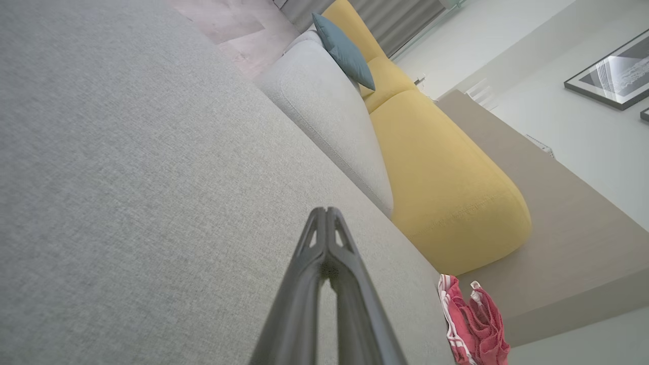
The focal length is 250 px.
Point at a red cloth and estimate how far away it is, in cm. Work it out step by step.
Pixel: (476, 331)
Endpoints: (449, 324), (500, 314)
Apparent size = √((500 − 449)² + (324 − 314)²) = 52 px
Actual size ≈ 9.2 cm
Distance from the camera = focal length × actual size ÷ apparent size = 250 × 9.2 ÷ 52 = 44.2 cm
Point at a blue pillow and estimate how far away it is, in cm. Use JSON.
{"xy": [346, 53], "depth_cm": 154.2}
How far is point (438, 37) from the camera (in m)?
2.585
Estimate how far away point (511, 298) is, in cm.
75.8
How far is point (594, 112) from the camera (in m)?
1.183
